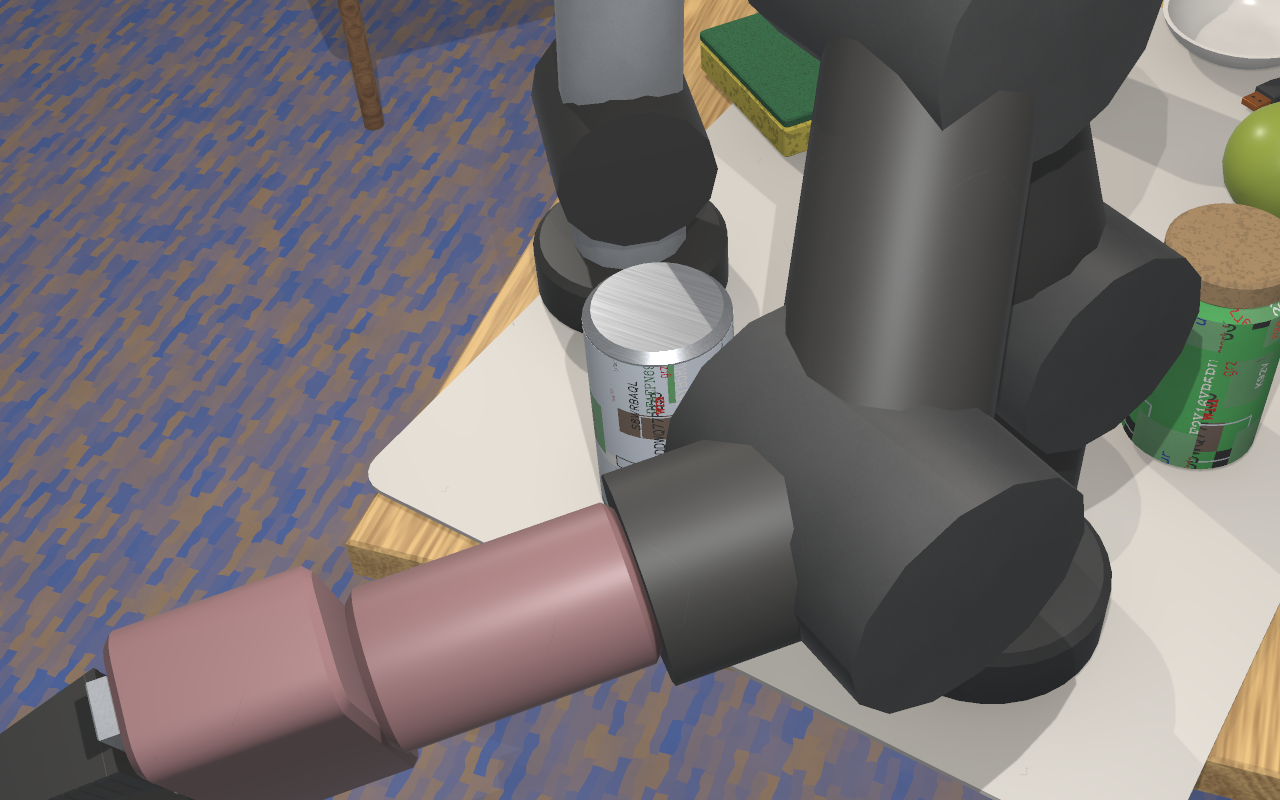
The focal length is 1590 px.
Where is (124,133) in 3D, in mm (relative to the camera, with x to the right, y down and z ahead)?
(-724, -374, 2227)

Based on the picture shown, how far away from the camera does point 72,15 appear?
2460mm

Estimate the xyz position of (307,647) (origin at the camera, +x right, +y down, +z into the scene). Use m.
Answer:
(-0.081, 0.060, 0.387)

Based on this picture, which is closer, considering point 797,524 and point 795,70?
point 797,524

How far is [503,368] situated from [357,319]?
1116 millimetres

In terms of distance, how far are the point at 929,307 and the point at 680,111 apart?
14.39 inches

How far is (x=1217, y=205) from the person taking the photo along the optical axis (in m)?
0.716

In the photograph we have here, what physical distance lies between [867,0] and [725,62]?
56.9cm

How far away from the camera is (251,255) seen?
2020 mm

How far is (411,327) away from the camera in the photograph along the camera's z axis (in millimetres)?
1906

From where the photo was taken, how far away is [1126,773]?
2.137 ft

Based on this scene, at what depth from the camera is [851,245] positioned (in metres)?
0.431

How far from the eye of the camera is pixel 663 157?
776 mm

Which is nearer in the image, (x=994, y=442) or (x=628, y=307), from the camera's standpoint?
(x=994, y=442)

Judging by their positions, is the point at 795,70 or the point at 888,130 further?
the point at 795,70

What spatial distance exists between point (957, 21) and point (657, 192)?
39.5 centimetres

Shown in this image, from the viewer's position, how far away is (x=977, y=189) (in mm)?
427

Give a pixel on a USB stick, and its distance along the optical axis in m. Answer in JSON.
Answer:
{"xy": [1263, 95], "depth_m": 0.961}
